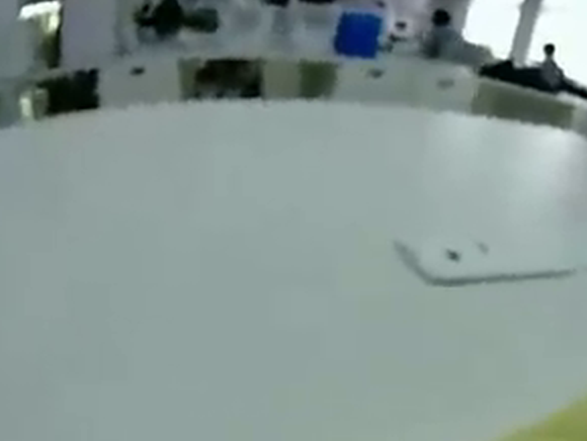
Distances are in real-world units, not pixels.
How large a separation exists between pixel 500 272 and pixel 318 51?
2119mm

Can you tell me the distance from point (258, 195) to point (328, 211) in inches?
2.67

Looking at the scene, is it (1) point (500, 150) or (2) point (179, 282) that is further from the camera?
(1) point (500, 150)

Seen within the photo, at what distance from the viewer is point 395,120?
71.4cm

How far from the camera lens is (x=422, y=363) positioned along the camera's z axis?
197mm

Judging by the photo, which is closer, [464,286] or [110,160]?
[464,286]

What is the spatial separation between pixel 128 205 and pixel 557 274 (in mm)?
360

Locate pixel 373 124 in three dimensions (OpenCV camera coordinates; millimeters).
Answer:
(119, -154, 667)

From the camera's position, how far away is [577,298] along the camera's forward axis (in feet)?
0.830

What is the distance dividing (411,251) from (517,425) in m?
0.157

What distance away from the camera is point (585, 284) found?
0.271m

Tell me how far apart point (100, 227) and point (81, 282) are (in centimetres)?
7.6

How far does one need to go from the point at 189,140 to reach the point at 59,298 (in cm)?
33.1

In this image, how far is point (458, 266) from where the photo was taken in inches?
11.01

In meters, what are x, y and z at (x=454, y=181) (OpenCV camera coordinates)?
(0.174, -0.047, 0.451)

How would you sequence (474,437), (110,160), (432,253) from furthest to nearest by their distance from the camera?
(110,160) → (432,253) → (474,437)

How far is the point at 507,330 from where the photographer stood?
0.723 ft

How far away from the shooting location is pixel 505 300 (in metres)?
0.248

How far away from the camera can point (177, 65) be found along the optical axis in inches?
76.22

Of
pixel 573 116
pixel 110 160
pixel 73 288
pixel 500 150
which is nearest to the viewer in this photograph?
pixel 73 288

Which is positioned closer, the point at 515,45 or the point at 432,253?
the point at 432,253

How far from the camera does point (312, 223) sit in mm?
333

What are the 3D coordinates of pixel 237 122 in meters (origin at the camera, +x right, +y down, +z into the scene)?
(-0.089, -0.147, 0.632)
